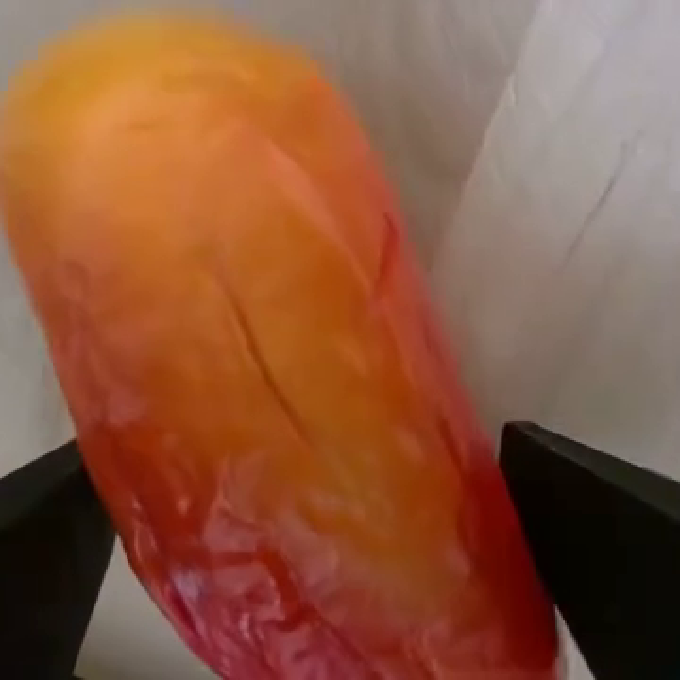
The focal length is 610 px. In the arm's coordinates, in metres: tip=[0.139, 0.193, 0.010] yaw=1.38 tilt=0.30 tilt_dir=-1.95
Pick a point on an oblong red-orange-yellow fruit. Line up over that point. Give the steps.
Oblong red-orange-yellow fruit: pixel (250, 378)
Where the gripper would land: (311, 446)
Offset right in the picture ≈ -0.003 m
Offset up in the picture ≈ 0.024 m
Picture right, in the arm's axes = (cos(yaw), sin(yaw)) = (cos(1.38), sin(1.38)) = (0.190, 0.982)
Picture up, in the arm's axes = (-sin(yaw), cos(yaw)) = (-0.982, 0.190)
Move = offset right × picture right + offset up × picture up = -0.003 × (0.190, 0.982) + 0.024 × (-0.982, 0.190) = (-0.024, 0.002) m
New position = tip + move = (0.139, 0.193) + (-0.024, 0.002) = (0.115, 0.195) m
Length of the move = √((-0.024)² + 0.002²) = 0.024 m
Lined up already (within 0.02 m)? 0.024 ≥ 0.02, so no
